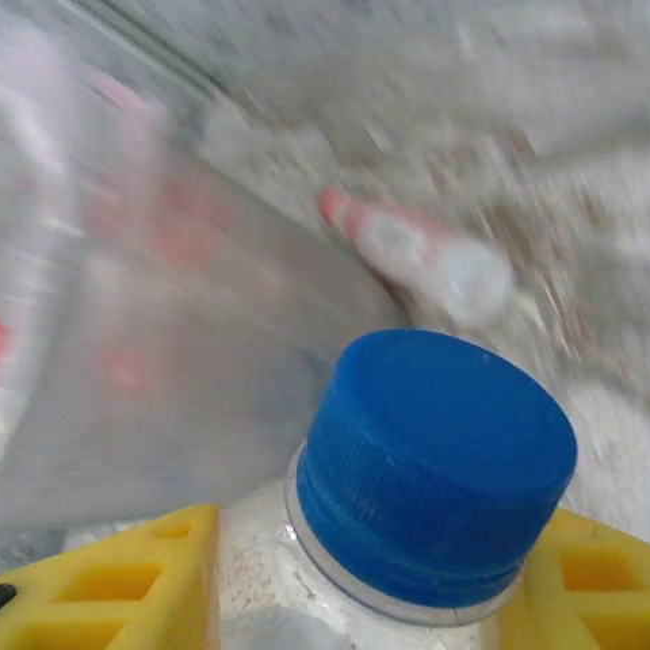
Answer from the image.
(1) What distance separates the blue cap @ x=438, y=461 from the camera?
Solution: That's 5.8 cm.
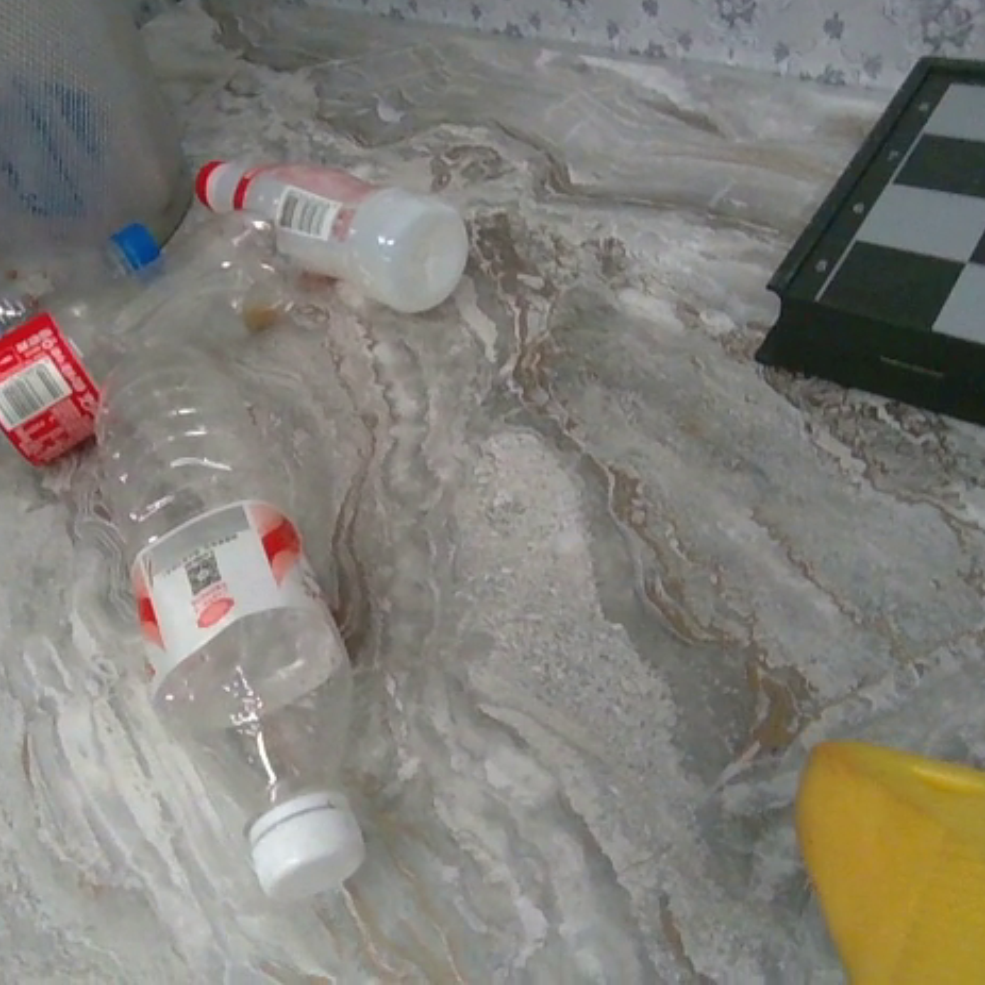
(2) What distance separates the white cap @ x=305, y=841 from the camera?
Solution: That's 23.2 cm.
